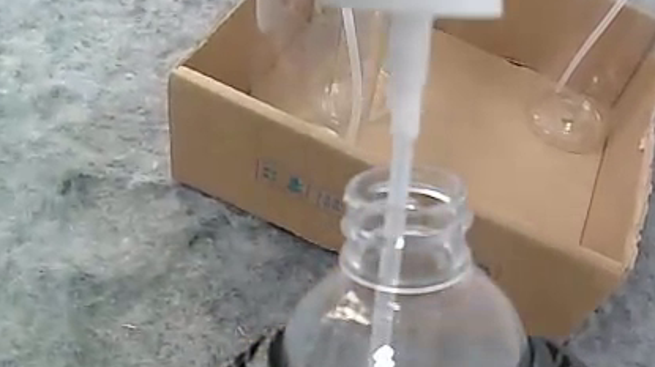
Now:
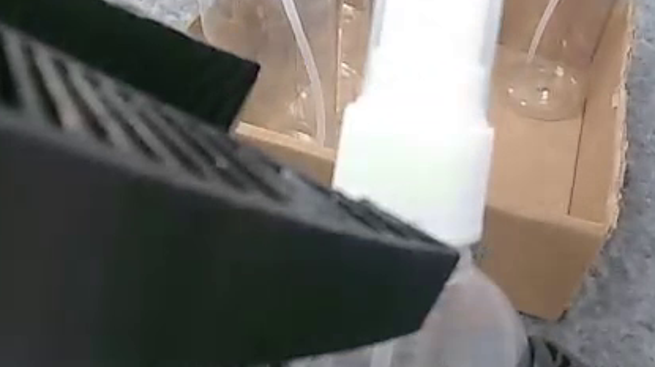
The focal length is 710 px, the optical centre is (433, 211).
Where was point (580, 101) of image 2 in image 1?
[601, 138]
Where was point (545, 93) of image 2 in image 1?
[568, 125]
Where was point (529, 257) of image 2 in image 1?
[541, 284]
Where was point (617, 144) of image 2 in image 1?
[641, 186]
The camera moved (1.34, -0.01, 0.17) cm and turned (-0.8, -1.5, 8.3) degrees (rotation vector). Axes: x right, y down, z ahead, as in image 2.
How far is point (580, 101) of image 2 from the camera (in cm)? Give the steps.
Match in image 1: (601, 138)
Lens distortion: small
With the camera's turn undone = (601, 138) rotated by (0.8, 1.5, -8.3) degrees = (608, 102)
Shift in x = 608 − 580 = 28 px
Pixels from centre = 608 − 433 = 175 px
Depth = (focal length × move right − pixels from centre × move ahead) ÷ shift = (710 × 1.34 − 175 × 0.17) ÷ 28 = (951.4 − 29.75) ÷ 28 = 921.65 ÷ 28 = 32.9 cm
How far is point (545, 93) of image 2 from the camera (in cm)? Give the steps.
Match in image 1: (568, 125)
Lens distortion: small
With the camera's turn undone = (568, 125) rotated by (0.8, 1.5, -8.3) degrees = (573, 94)
Shift in x = 573 − 545 = 28 px
Pixels from centre = 573 − 433 = 140 px
Depth = (focal length × move right − pixels from centre × move ahead) ÷ shift = (710 × 1.34 − 140 × 0.17) ÷ 28 = (951.4 − 23.8) ÷ 28 = 927.6 ÷ 28 = 33.1 cm
